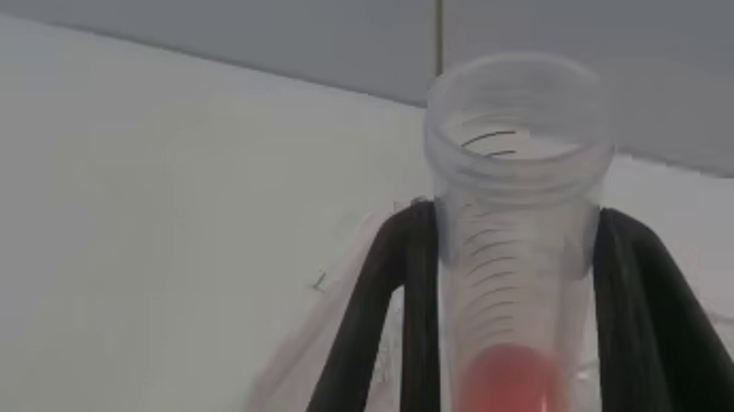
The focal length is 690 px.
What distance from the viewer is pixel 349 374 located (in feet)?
0.30

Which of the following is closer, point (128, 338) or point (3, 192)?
point (128, 338)

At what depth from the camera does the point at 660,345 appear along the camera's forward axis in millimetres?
90

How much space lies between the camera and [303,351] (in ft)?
0.91

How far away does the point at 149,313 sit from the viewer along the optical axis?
11.83 inches

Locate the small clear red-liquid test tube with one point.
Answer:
(513, 277)

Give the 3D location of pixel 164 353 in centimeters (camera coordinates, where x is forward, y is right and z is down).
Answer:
(28.1, -7.9, 5.9)

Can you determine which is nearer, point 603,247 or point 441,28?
point 603,247

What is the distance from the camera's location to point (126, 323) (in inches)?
11.70

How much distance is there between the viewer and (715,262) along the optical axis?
30.0cm

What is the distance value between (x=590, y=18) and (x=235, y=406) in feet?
0.81

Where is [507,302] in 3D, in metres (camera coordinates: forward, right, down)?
(0.121, 0.025, 0.017)

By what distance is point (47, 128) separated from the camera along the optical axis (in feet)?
1.39

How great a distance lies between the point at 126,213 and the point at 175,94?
119 millimetres

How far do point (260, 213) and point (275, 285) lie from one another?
0.05 meters

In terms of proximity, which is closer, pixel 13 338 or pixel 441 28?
pixel 13 338

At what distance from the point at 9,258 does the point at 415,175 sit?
0.20m

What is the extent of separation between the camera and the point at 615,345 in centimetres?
9.6
